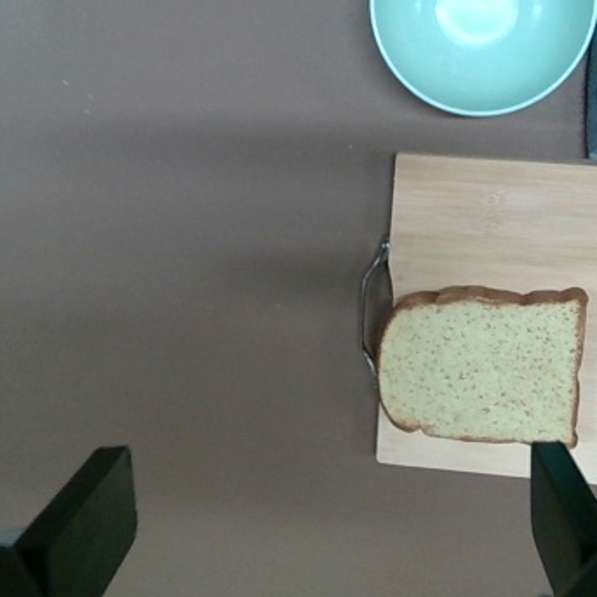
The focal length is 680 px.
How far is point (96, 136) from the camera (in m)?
0.484
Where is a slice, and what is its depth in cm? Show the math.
Position in the image: (476, 361)
Edges: (380, 359), (578, 367)
Size in pixels = √((578 − 380)² + (367 − 359)²) = 198 px
Actual size ≈ 13.7 cm
Depth = focal length × actual size / size in pixels = 680 × 13.7 / 198 = 47.1 cm
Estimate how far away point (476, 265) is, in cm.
47.2
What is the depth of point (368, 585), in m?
0.546
